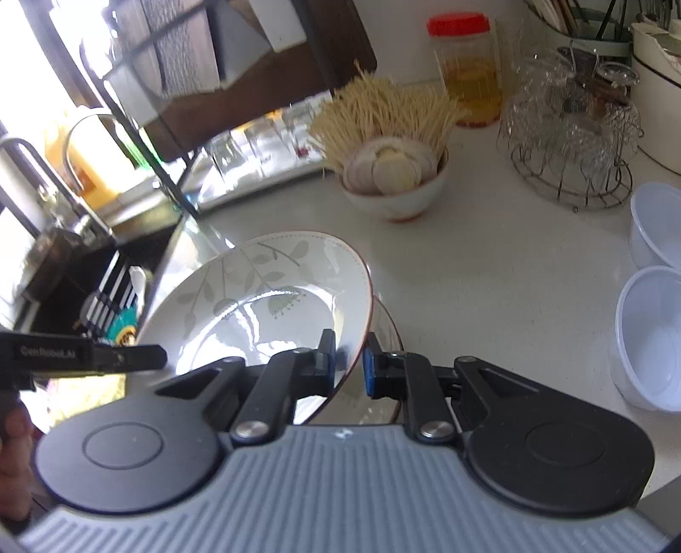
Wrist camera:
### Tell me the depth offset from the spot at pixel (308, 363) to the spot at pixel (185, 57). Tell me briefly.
0.196m more distance.

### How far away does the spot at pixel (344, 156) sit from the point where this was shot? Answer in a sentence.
I'd say 0.310m.

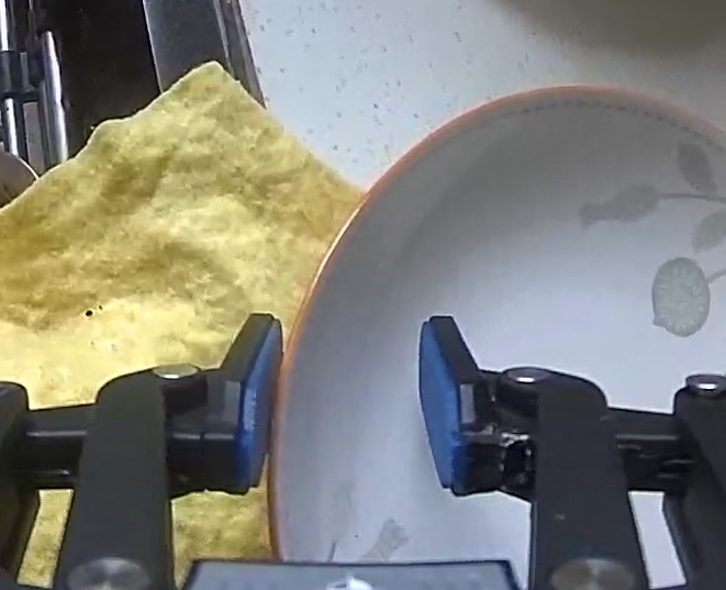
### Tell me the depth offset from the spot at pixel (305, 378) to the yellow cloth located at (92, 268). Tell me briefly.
0.044m more distance.

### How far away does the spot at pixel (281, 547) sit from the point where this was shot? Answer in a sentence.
I'd say 0.142m.

